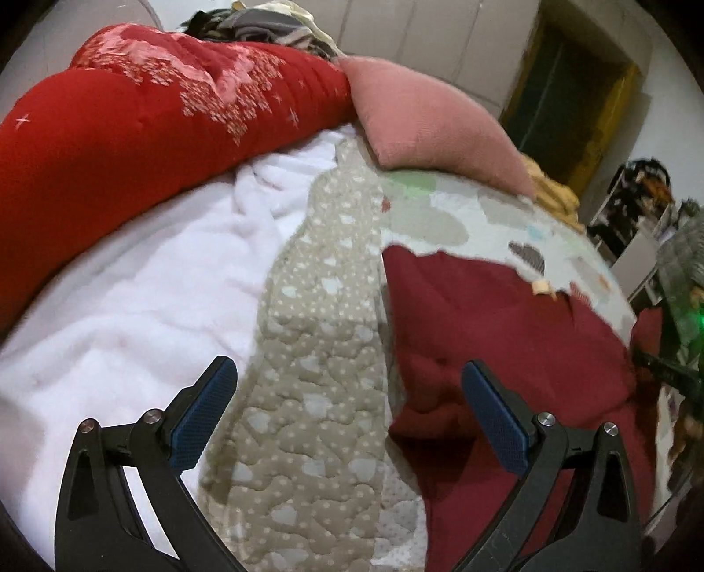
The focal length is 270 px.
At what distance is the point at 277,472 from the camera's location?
0.376 feet

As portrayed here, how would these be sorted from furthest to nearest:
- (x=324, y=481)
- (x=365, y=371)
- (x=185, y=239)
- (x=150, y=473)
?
(x=185, y=239)
(x=365, y=371)
(x=324, y=481)
(x=150, y=473)

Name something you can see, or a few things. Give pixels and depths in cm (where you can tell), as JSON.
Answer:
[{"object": "heart-patterned quilt", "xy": [462, 210], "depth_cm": 37.6}, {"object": "white fleece blanket", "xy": [132, 285], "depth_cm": 16.9}, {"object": "dark red small garment", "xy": [506, 334]}, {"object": "pink pillow", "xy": [423, 118], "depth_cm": 36.0}, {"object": "red duvet", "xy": [132, 114]}, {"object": "beige quilted strip", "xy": [317, 352], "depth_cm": 17.1}]

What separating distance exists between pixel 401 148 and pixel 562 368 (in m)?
0.350

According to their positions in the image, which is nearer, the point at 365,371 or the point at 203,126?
the point at 365,371

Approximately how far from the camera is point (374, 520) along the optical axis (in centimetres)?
10.6

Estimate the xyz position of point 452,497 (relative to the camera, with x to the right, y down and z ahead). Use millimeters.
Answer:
(59, 119, 112)

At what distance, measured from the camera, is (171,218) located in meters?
0.222

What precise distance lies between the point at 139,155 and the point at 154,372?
173 mm

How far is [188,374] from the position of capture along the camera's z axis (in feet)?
0.452

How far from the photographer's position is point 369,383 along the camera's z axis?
16.8 cm

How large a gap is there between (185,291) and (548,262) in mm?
476

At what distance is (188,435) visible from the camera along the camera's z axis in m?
0.064

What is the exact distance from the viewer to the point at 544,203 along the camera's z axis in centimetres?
54.4

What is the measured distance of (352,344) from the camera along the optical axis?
0.184 m

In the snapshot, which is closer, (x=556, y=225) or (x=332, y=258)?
(x=332, y=258)

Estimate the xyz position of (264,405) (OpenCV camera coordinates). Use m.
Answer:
(-0.047, 0.066, 0.137)

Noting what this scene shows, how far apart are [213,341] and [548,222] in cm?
67.1
